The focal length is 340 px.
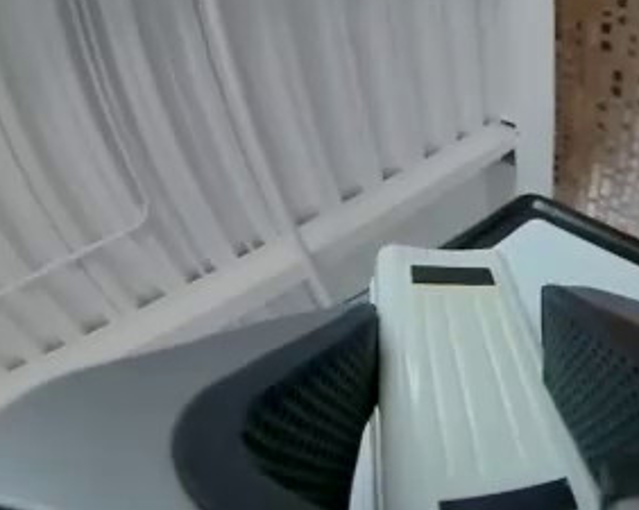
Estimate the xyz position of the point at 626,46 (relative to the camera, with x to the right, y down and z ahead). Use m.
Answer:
(1.241, -0.806, 0.832)

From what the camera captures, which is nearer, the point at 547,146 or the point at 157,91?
the point at 157,91

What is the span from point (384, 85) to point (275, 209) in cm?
79.8

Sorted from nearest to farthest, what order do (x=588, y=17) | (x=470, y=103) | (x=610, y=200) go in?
1. (x=588, y=17)
2. (x=610, y=200)
3. (x=470, y=103)

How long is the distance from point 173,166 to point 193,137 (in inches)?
5.65

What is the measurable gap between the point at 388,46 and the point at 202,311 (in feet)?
4.949

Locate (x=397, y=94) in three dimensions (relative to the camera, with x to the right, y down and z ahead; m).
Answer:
(0.362, -0.810, 1.601)

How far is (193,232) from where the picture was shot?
5.315 ft

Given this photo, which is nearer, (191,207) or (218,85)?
(218,85)

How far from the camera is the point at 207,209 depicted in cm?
158.3

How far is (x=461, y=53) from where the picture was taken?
1.583 meters

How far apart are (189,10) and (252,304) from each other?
124.1cm

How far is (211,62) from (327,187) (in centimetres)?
79.9

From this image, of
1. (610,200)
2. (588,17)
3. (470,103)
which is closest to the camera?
(588,17)

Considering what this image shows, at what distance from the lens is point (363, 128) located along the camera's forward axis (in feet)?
5.392

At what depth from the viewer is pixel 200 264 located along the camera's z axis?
1.728 m

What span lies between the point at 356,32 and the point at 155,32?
2.771ft

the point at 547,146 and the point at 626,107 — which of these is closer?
the point at 626,107

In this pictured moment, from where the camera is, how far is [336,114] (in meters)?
1.553

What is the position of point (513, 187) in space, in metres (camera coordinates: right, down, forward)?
(1.368, -0.429, 2.181)

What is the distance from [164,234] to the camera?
1.585 metres

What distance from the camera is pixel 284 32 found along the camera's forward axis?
4.132 ft

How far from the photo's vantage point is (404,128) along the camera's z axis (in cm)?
173.3
